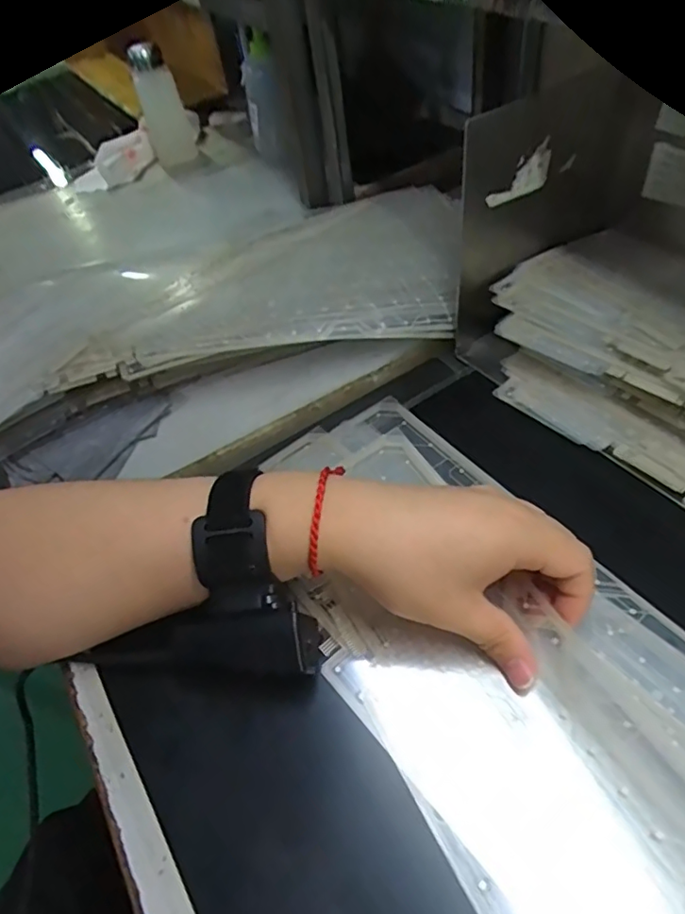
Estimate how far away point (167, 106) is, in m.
0.727
